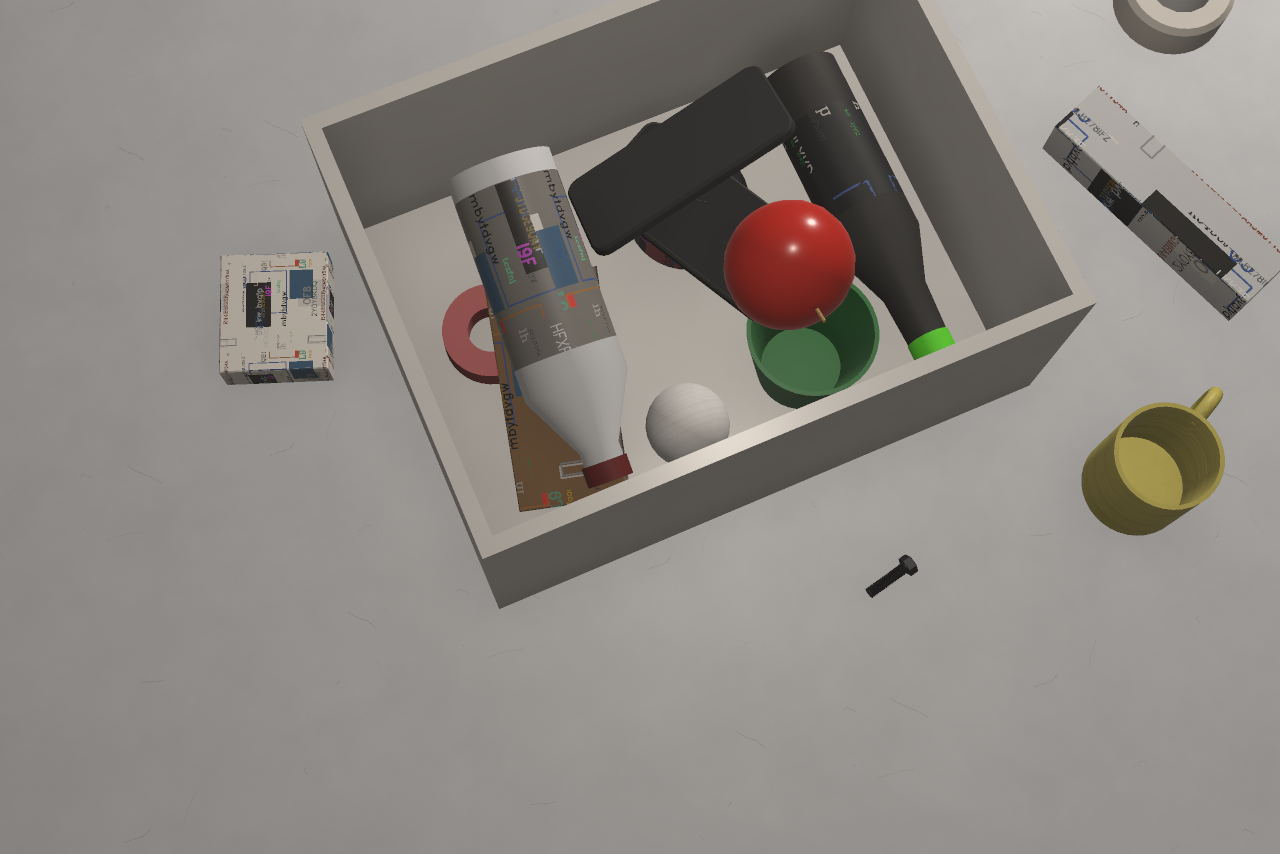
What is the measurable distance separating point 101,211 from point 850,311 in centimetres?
53.5

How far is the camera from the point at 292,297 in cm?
117.7

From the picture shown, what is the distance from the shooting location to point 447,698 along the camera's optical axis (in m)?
1.135

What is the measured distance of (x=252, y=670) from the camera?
3.730 ft

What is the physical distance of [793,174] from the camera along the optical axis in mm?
1239

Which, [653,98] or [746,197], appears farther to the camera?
[653,98]

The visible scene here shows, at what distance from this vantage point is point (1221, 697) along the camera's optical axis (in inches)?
45.14

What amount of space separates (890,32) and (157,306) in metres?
0.541

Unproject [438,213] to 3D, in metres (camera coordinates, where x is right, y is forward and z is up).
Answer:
(-0.144, 1.225, 0.152)

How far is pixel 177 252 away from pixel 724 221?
392mm

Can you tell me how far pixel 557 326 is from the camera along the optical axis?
1042mm

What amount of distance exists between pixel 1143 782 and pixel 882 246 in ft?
1.296

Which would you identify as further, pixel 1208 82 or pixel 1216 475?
pixel 1208 82

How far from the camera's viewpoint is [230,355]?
3.822 feet

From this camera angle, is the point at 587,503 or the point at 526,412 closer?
the point at 587,503

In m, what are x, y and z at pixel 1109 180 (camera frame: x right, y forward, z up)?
(0.331, 1.211, 0.174)

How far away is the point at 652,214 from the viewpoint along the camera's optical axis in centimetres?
108.7

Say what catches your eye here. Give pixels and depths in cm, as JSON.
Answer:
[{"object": "box", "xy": [1164, 202], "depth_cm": 120.1}, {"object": "phone", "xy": [680, 160], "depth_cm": 109.9}]
